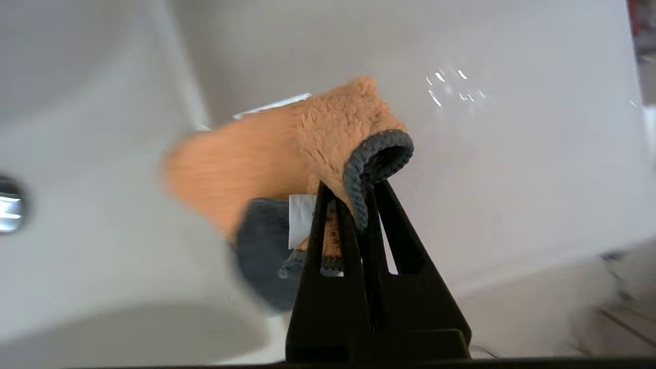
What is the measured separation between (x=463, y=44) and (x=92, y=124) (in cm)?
38.5

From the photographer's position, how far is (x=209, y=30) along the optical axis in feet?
0.951

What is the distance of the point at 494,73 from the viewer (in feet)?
0.984

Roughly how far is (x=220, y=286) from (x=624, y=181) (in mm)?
429

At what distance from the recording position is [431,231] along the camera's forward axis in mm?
324

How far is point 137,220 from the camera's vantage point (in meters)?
0.362

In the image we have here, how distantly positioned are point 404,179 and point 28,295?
18.13 inches

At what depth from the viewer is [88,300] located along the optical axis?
38.1 centimetres

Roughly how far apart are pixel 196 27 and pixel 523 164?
12.99 inches

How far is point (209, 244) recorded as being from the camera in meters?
0.352

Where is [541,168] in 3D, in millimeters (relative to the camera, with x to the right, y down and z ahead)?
(207, -18, 313)

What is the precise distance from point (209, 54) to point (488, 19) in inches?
10.05

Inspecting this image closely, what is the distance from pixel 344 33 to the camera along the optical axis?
0.292 metres

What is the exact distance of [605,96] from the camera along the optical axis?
302mm

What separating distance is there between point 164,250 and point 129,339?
0.390 ft

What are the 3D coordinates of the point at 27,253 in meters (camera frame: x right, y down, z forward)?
(-0.356, 0.079, 0.381)

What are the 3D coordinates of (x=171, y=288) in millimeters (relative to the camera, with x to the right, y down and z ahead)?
(-177, 115, 367)

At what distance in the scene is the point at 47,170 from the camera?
367 mm
